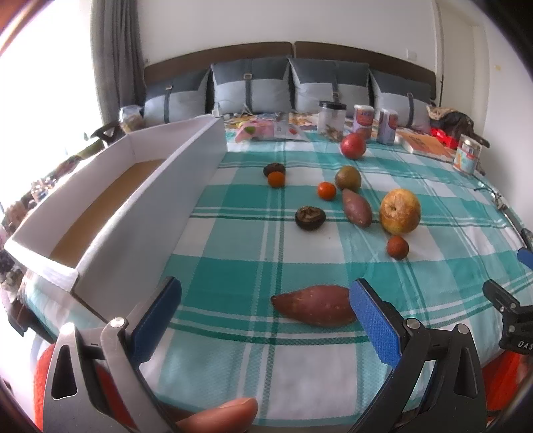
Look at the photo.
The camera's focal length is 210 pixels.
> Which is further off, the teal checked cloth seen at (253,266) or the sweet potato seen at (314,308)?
Farther: the teal checked cloth
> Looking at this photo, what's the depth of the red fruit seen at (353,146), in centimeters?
I'd estimate 42.8 cm.
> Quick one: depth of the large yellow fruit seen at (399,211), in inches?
It's 9.0 in away.
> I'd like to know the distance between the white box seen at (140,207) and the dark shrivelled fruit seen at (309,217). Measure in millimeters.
Straight line: 207 mm.
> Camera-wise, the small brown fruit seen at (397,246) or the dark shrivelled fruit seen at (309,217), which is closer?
The small brown fruit, it seems.
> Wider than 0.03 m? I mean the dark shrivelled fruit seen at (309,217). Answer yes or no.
yes
